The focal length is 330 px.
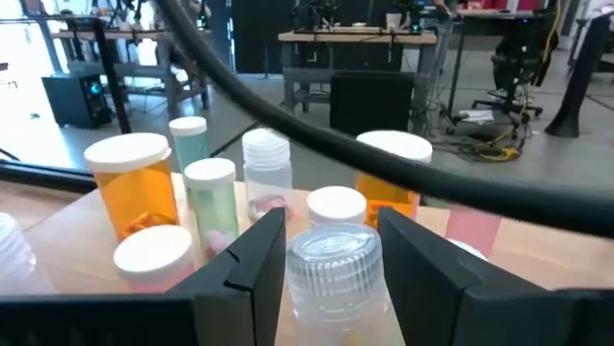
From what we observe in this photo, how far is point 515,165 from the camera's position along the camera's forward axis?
2397 millimetres

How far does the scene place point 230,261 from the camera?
6.9 centimetres

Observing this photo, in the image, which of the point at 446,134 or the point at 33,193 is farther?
the point at 446,134

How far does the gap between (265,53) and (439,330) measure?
4.590 m

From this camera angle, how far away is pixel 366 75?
97.27 inches

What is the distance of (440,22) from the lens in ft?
8.538

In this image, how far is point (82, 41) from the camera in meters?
3.307

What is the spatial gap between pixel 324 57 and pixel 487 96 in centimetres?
171.5

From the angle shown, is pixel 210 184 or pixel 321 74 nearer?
pixel 210 184

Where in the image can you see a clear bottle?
(334, 268)

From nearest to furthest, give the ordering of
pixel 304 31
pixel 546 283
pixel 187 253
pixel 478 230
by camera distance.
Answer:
1. pixel 187 253
2. pixel 478 230
3. pixel 546 283
4. pixel 304 31

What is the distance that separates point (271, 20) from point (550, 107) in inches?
130.90

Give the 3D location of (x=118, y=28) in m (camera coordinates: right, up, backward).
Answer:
(-1.844, 1.410, -3.208)

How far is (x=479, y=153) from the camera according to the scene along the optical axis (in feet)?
8.544

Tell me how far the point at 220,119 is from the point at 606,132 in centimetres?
366.9

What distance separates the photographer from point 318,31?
8.685ft

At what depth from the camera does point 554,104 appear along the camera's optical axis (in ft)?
11.166

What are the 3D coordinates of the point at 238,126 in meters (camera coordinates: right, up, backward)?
(-0.663, 0.448, -3.220)
